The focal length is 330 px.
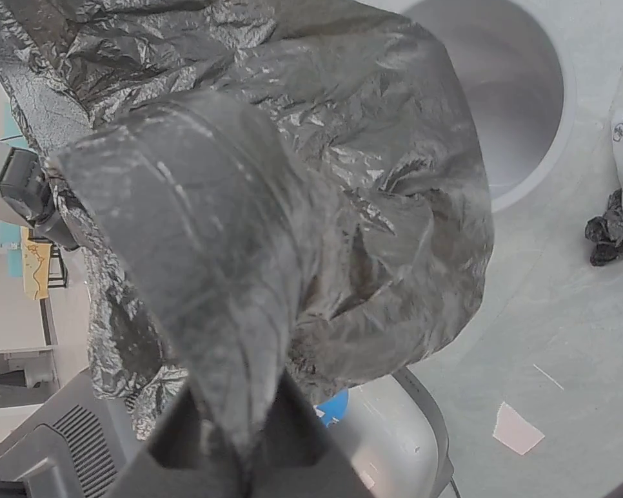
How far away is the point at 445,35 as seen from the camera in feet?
1.09

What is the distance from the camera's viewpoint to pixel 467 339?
538 mm

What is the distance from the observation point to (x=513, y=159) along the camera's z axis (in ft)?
1.51

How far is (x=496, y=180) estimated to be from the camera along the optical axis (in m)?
0.48

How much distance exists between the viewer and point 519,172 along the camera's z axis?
458 mm

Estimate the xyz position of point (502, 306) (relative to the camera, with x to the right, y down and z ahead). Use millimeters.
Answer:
(288, 96, 498)

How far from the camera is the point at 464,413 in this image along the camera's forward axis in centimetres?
54.4

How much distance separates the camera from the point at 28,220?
341mm

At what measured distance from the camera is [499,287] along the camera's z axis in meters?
0.50

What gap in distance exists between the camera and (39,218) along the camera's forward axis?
0.35 m

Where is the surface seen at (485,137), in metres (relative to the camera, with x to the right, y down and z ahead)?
(0.272, -0.155, 0.480)

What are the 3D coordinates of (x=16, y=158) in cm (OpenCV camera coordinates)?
(-37.0, -9.7, 30.8)
